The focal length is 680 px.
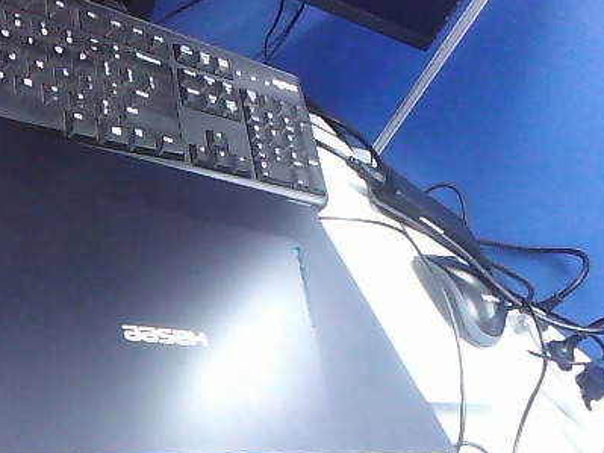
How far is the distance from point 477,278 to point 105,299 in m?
0.365

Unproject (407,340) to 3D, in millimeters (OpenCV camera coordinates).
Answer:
(81, 87, 529)

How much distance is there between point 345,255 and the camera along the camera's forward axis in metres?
0.583

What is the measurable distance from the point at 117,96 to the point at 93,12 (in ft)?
0.255

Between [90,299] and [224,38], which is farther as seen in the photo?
[224,38]

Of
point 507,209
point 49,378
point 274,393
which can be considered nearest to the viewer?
point 49,378

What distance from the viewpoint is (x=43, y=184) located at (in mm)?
388

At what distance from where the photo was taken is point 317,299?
1.484ft

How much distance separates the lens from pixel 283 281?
0.447 metres

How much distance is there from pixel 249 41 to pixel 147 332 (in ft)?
1.769

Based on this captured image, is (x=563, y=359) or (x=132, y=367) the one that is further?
(x=563, y=359)

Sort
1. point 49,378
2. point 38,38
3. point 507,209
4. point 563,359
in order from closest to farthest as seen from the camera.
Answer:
point 49,378, point 38,38, point 563,359, point 507,209

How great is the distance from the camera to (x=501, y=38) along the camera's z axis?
91.3 centimetres

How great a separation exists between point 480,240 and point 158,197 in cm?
55.4

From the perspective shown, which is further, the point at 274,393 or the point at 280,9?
the point at 280,9

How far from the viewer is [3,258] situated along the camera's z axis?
0.326 meters

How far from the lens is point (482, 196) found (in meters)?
0.910

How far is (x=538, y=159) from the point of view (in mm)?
858

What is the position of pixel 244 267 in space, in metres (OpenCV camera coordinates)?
(-0.037, 0.026, 0.435)

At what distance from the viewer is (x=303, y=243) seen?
503 millimetres

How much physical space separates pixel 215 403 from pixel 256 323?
7.5 centimetres

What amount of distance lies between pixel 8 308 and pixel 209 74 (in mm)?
341

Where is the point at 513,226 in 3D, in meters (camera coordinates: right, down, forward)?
(0.259, 0.001, 0.871)
